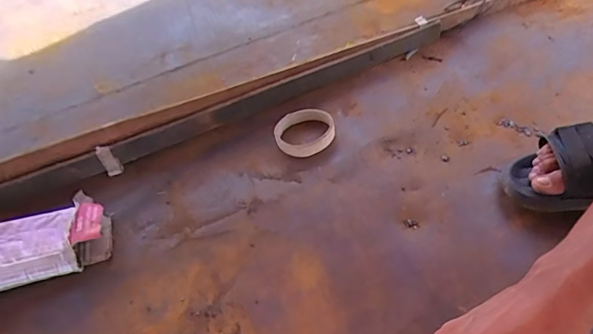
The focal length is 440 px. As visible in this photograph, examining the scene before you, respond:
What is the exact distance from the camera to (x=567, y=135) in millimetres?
515

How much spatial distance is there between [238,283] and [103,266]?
0.166 meters

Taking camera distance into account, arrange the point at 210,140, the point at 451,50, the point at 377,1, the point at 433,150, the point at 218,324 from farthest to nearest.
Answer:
the point at 377,1
the point at 451,50
the point at 210,140
the point at 433,150
the point at 218,324

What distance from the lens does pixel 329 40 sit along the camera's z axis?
2.960 ft

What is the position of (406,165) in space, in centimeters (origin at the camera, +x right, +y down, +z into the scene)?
(15.3, -0.2, 59.9)

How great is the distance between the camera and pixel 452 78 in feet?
2.426

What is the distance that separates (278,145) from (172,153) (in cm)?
15.8

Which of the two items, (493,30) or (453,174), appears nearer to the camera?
(453,174)

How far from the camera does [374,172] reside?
598 mm

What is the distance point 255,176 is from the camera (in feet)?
2.060

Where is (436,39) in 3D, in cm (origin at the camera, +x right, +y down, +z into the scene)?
(26.5, -23.8, 82.0)

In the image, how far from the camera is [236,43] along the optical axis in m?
0.920

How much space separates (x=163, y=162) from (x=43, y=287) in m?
0.220

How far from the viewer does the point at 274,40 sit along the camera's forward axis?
3.019ft

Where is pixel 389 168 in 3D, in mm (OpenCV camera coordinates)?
(129, 3, 599)

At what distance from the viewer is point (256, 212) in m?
0.576

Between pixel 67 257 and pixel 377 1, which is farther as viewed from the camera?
pixel 377 1

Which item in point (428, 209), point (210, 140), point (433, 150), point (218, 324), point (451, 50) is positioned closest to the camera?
point (218, 324)

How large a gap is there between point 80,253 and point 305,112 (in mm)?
354

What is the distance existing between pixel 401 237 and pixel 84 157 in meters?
0.449

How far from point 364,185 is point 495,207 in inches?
6.68

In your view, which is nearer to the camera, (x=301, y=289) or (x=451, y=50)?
(x=301, y=289)

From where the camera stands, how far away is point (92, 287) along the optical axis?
1.760 feet
